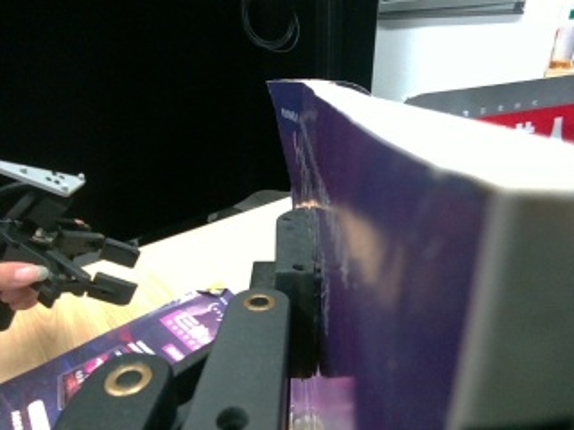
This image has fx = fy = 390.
[request] What's the depth to the point at column 309, row 316? Use meters. Leave out the unit.
[reply] 0.10
[request] camera to the point at column 76, row 101 distance pls
Use meters. Leave out the unit.
[reply] 1.27
[request] Out of the point at column 11, row 36 and the point at column 225, row 147, which is closer in?
[reply] point at column 11, row 36
[request] Is the point at column 130, row 226 more than 0.9 m from where the picture was taken?
[reply] yes
[request] I need to know if the point at column 176, row 128 is closer than 3 m to the camera.
[reply] yes
[request] distance camera the point at column 325, row 51
Use meters. Leave out the unit.
[reply] 1.54
